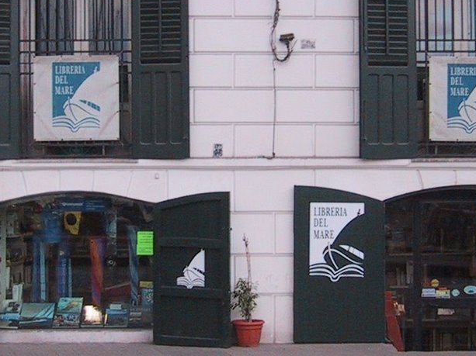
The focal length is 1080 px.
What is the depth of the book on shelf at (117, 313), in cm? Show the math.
Edge pixels: (117, 302), (117, 327)
Actual size ~ 29.3 cm
Size in pixels = 327 - 302 = 25 px
Distance from the camera = focal length * actual size / size in pixels = 1080 * 29.3 / 25 = 1265.8 cm
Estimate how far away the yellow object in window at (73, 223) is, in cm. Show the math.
Edge pixels: (73, 210), (73, 235)
Actual size ~ 28.8 cm
Size in pixels = 235 - 210 = 25 px
Distance from the camera = focal length * actual size / size in pixels = 1080 * 28.8 / 25 = 1244.2 cm
